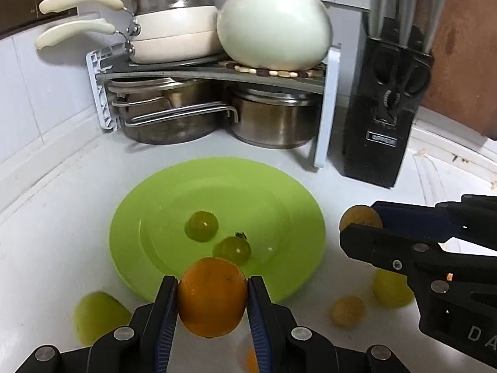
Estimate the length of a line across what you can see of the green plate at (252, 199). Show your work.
Real size ~ 21.7 cm
Edges: (110, 229), (325, 230)
Apparent size = sqrt((325 - 110)**2 + (230 - 229)**2) = 215 px
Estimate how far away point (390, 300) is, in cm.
17.9
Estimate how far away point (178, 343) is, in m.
0.194
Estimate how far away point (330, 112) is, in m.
0.277
